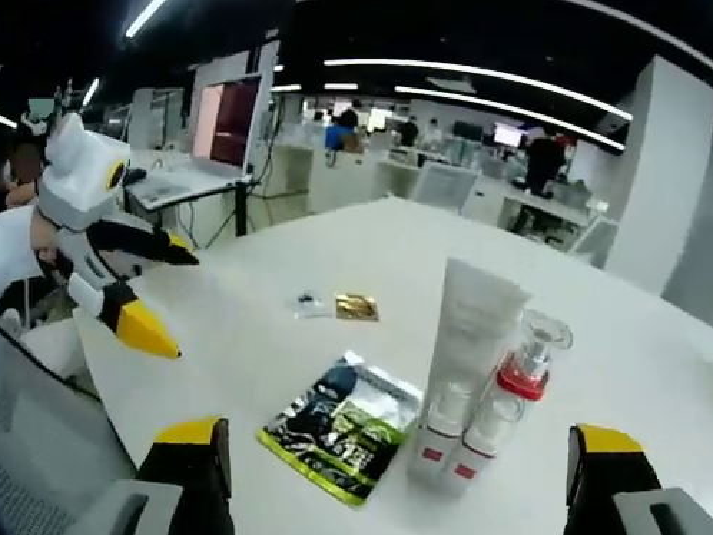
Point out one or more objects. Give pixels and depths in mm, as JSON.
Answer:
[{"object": "skincare bottles", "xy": [483, 381], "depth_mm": 185}]

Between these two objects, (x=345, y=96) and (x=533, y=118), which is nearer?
(x=533, y=118)

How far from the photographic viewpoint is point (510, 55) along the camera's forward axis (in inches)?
121.68

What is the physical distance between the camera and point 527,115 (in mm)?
3916

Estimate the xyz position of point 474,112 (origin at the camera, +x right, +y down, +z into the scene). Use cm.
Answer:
(185.2, -262.2, 428.8)

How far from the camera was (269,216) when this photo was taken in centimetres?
322.7

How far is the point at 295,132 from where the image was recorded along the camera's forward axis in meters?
3.40

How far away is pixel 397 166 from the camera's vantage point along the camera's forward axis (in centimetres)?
262.8

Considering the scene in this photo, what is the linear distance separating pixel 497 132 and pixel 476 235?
169.44 inches

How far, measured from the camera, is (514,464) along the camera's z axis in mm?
228

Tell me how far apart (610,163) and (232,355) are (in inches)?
209.20

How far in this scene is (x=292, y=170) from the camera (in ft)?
12.35

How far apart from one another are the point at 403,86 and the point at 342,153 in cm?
271.9

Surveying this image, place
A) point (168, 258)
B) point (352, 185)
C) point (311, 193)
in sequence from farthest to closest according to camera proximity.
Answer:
point (311, 193) > point (352, 185) > point (168, 258)

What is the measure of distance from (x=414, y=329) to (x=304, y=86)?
5.42 meters

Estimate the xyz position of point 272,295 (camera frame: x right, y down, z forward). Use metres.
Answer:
(-0.135, 0.043, 0.475)

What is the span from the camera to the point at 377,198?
280.4cm

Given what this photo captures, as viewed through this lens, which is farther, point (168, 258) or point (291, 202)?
point (291, 202)
